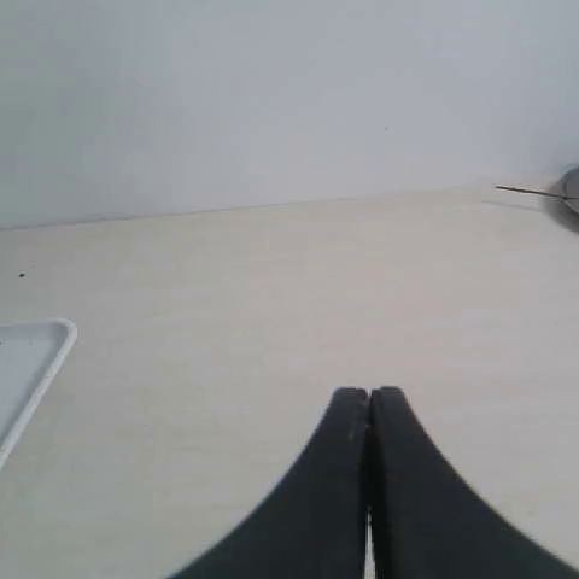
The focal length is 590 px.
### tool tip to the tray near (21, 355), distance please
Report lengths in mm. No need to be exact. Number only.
446

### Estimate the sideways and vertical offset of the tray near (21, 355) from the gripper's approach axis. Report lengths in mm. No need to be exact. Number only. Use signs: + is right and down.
(-267, 157)

